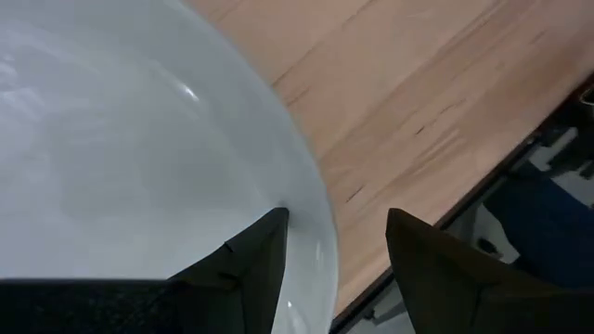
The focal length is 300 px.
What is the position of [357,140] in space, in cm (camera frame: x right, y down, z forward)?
(2.9, -1.4, 14.8)

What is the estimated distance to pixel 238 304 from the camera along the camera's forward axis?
5.6cm

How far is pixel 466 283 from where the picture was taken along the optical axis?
2.36 inches

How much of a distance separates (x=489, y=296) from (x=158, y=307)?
5.5 cm

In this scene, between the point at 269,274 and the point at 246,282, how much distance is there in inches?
0.81

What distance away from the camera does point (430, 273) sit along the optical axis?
0.243 ft

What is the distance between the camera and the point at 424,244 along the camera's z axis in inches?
3.00

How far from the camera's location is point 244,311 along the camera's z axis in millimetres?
60

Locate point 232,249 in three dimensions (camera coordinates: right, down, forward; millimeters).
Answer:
(-16, 19, 72)

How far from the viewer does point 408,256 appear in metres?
0.085

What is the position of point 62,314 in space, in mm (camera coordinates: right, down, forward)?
(-29, 18, 36)

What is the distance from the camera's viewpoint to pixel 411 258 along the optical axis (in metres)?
0.083

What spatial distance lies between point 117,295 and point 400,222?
77 millimetres

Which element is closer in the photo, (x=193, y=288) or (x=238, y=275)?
(x=193, y=288)

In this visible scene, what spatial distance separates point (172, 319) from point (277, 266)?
0.190 ft

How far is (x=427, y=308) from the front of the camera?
0.076 metres

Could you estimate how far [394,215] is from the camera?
98 mm
